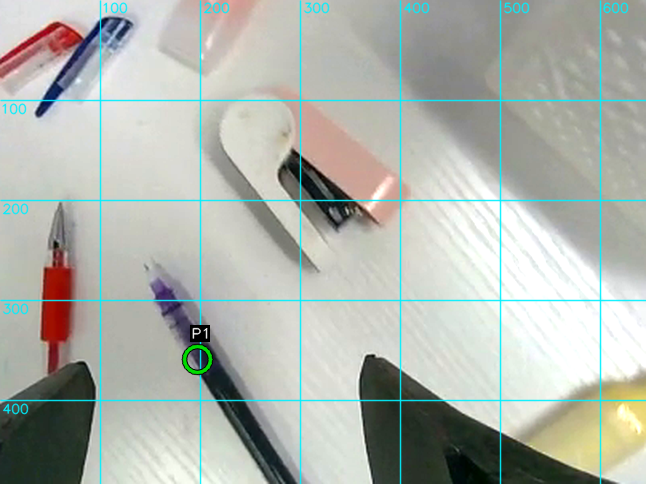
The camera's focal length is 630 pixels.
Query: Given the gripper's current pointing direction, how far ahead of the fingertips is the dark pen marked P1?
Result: Looks like 5.2 cm.
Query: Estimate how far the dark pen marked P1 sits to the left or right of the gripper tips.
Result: Probably 1.3 cm to the left.
